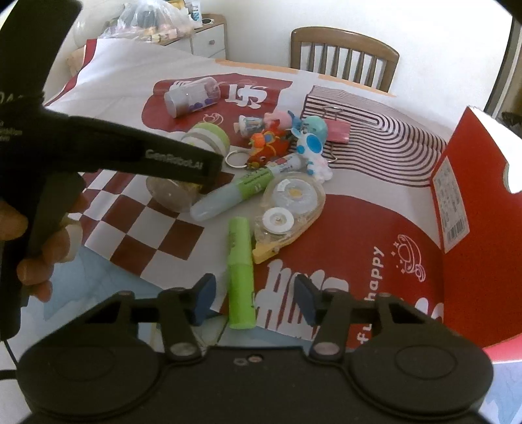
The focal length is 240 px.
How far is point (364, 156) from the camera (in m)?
0.240
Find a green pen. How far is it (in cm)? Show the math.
Position in the image: (241, 274)
Edges: (226, 273), (253, 272)
Size in pixels = √((253 - 226)² + (273 - 272)²) = 27 px
Real size ≈ 1.8 cm
Distance from the camera = focal length · real size / size in pixels = 240 · 1.8 / 27 = 16.0 cm
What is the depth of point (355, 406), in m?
0.036
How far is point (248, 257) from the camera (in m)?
0.164
